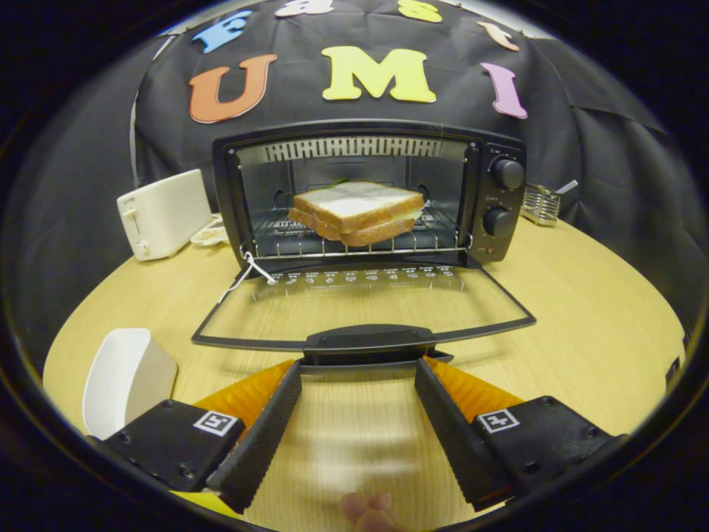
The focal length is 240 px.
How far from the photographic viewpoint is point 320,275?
0.281 m

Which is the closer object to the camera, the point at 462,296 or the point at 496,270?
the point at 462,296

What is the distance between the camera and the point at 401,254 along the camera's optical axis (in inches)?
10.08

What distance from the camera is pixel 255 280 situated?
27.8 cm

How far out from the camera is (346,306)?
225 mm

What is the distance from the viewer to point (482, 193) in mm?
208

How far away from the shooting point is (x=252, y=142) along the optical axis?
0.581 feet

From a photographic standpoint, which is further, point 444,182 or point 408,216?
point 444,182

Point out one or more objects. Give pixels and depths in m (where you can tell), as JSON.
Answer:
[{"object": "open black toaster oven", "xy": [367, 193], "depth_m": 0.230}, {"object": "pale wooden bench", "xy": [566, 332]}]

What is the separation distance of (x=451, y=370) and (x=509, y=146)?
24.5cm

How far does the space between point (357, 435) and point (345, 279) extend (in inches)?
7.58

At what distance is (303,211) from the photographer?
0.235 metres

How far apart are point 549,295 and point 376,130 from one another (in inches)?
10.99

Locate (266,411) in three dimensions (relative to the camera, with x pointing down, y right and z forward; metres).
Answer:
(0.074, -0.040, 0.081)

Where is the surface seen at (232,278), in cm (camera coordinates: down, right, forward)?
(1.7, -15.8, 27.8)

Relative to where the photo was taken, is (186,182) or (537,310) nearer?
(537,310)

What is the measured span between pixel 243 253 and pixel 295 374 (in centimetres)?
17.0

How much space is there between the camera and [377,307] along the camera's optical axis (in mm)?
220
